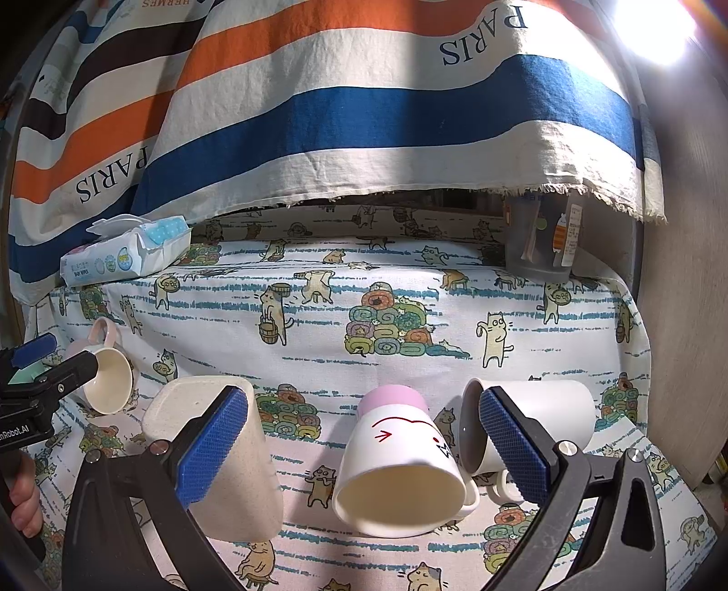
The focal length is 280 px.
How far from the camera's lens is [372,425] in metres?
0.168

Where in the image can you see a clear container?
(541, 237)

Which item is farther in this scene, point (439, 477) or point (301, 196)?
point (301, 196)

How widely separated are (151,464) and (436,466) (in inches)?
4.99

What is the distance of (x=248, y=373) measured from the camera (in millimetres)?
245

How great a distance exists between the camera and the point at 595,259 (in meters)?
0.264

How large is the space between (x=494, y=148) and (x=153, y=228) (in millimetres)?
380

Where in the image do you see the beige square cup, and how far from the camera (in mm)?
(244, 485), 117 mm

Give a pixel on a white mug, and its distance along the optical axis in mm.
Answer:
(565, 409), 170 mm

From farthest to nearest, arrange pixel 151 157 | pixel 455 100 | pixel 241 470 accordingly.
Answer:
pixel 151 157
pixel 455 100
pixel 241 470

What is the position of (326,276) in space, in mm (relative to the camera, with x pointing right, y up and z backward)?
(-32, 25, -232)

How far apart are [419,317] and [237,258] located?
22.2cm

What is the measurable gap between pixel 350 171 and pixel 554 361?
27.4cm

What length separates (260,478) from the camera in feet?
0.428

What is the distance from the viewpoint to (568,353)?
23.1 cm

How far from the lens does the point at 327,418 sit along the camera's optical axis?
0.253 meters

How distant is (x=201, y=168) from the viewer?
0.265 metres

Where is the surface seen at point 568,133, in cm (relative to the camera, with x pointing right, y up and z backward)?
(14.6, 12.4, -13.1)

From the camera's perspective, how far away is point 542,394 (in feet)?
0.602

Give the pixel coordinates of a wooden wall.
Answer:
[683,272]

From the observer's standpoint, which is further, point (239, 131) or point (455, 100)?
point (239, 131)
